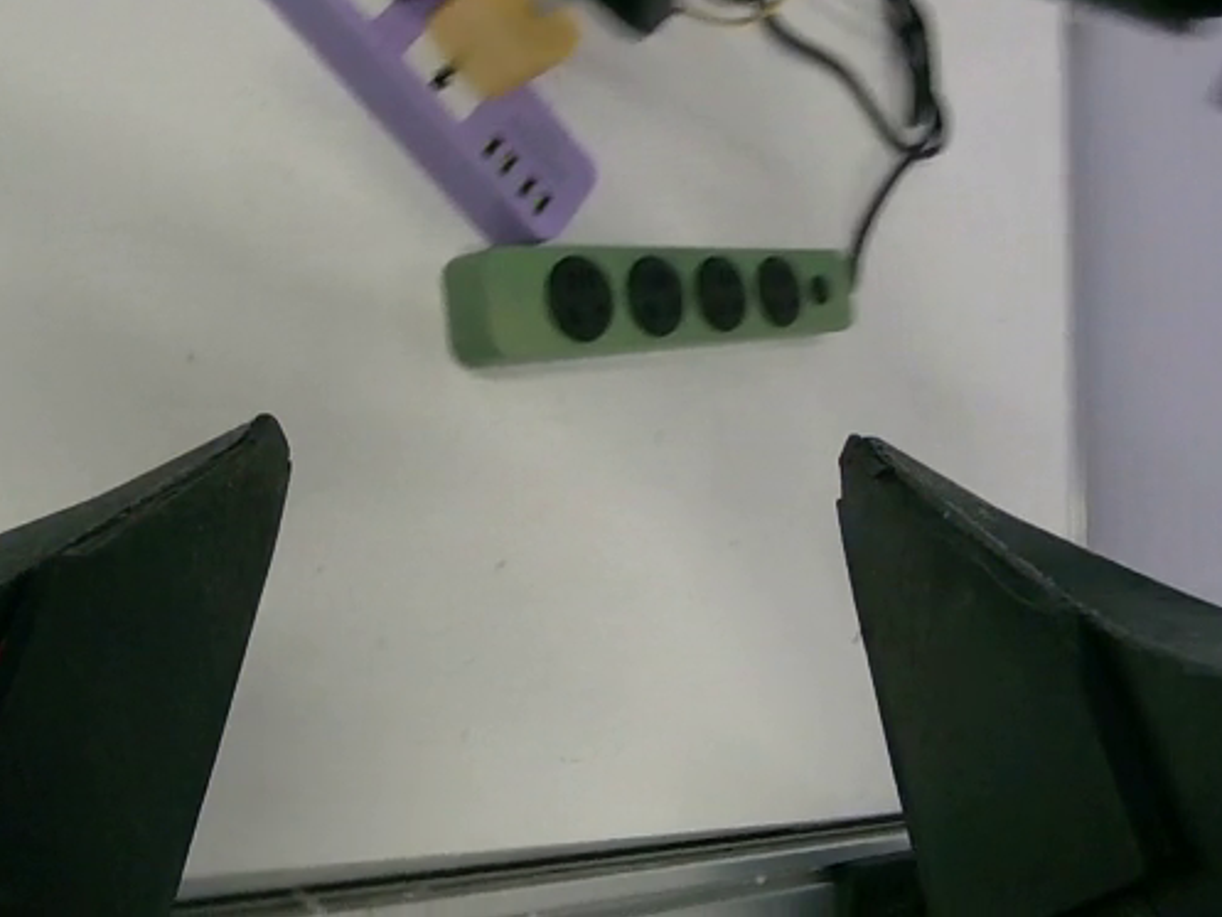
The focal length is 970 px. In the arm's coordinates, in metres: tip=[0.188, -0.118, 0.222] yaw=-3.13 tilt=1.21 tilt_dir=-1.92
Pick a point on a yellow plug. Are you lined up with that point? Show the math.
Yellow plug: pixel (500, 30)
Where the gripper would land if lowered vertically: (121, 479)
Gap right in the image ≈ 0.092 m
Gap up in the image ≈ 0.163 m
Image right, in the arm's axes = (cos(yaw), sin(yaw)) = (cos(-3.13), sin(-3.13)) = (-1.000, -0.012)
Image up, in the arm's axes = (-sin(yaw), cos(yaw)) = (0.012, -1.000)
Move = gap right · image right + gap up · image up = 0.092 · (-1.000, -0.012) + 0.163 · (0.012, -1.000) = (-0.090, -0.164) m
New position = tip + move = (0.188, -0.118) + (-0.090, -0.164) = (0.098, -0.282) m
Distance to move = √((-0.090)² + (-0.164)²) = 0.187 m
Lined up (within 0.02 m)? 0.187 ≥ 0.02, so no
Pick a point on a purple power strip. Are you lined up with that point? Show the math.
Purple power strip: pixel (507, 161)
Where the gripper would land if lowered vertically: (121, 479)
Gap right in the image ≈ 0.126 m
Gap up in the image ≈ 0.133 m
Image right, in the arm's axes = (cos(yaw), sin(yaw)) = (cos(-3.13), sin(-3.13)) = (-1.000, -0.012)
Image up, in the arm's axes = (-sin(yaw), cos(yaw)) = (0.012, -1.000)
Move = gap right · image right + gap up · image up = 0.126 · (-1.000, -0.012) + 0.133 · (0.012, -1.000) = (-0.124, -0.135) m
New position = tip + move = (0.188, -0.118) + (-0.124, -0.135) = (0.064, -0.253) m
Distance to move = √((-0.124)² + (-0.135)²) = 0.183 m
Lined up (within 0.02 m)? 0.183 ≥ 0.02, so no
